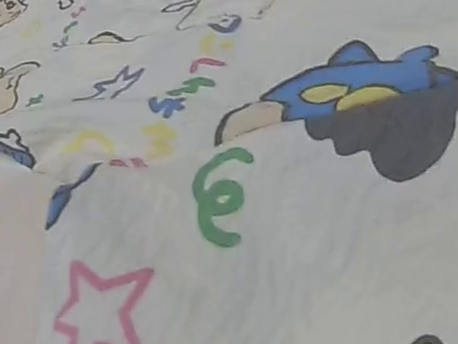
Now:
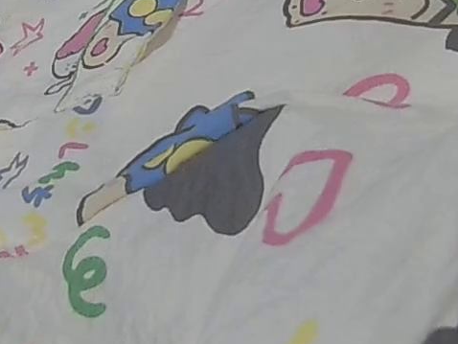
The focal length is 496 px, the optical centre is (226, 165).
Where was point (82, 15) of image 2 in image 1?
out of view
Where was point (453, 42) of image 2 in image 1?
out of view
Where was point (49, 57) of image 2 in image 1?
out of view
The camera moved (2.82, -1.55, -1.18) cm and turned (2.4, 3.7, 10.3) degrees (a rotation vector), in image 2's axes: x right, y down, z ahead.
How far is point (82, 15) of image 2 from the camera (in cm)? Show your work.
In image 1: out of view, so can't triangulate
Estimated depth ≈ 21.3 cm
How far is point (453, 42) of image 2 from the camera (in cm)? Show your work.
In image 1: out of view, so can't triangulate
Estimated depth ≈ 11.2 cm
